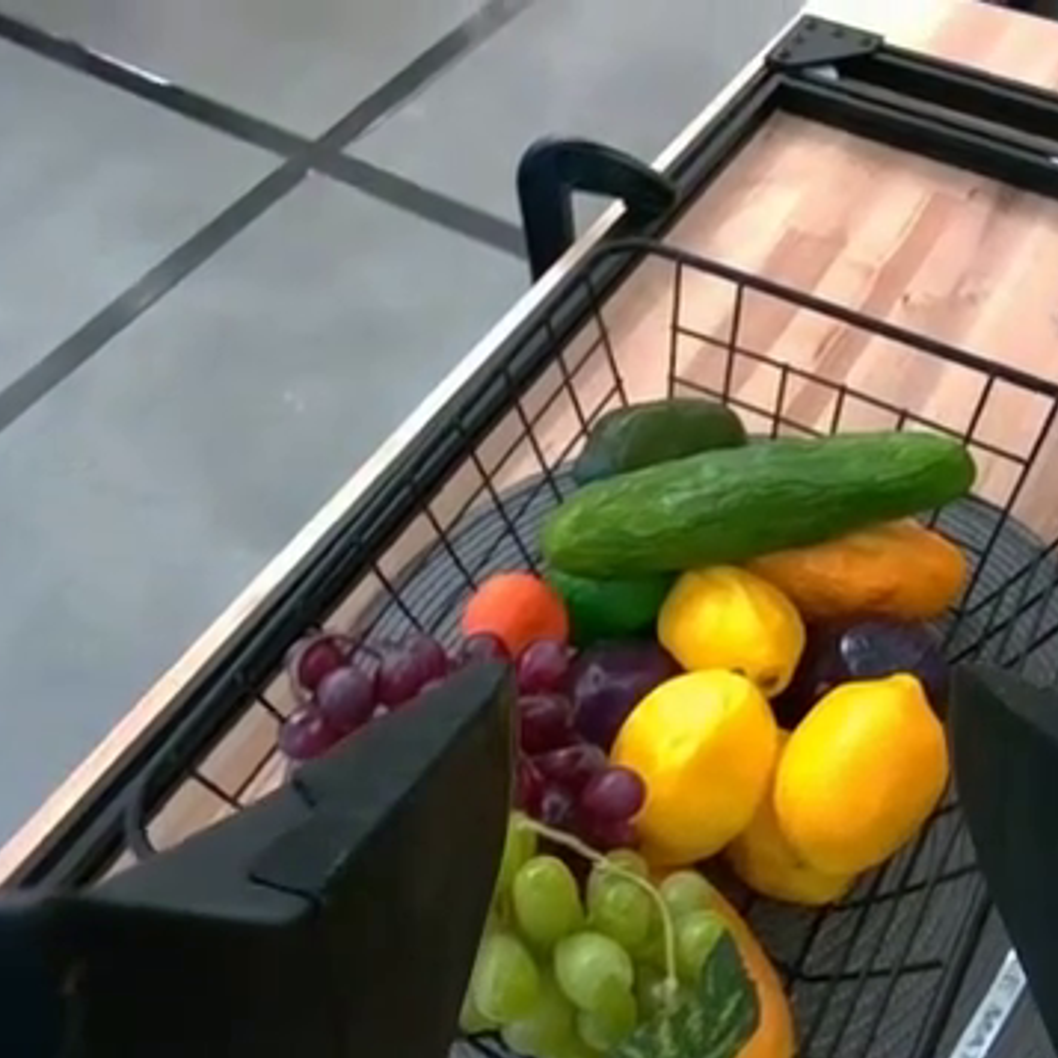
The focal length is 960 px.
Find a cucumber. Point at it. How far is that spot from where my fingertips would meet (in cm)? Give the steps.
Where the fingertips would meet: at (753, 710), depth ≈ 11.0 cm
Cucumber: at (754, 502), depth ≈ 35.3 cm
Forward = object depth - fingertip depth = 35.3 - 11.0 = 24.3 cm
Right of the fingertips ≈ 2.3 cm
Down from the fingertips ≈ -3.4 cm
Total distance = √(forward² + right² + down²) = √(24.3² + 2.3² + (-3.4)²) = 24.6 cm
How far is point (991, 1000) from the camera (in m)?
0.341
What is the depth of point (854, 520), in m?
0.358
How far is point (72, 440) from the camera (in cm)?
159.3
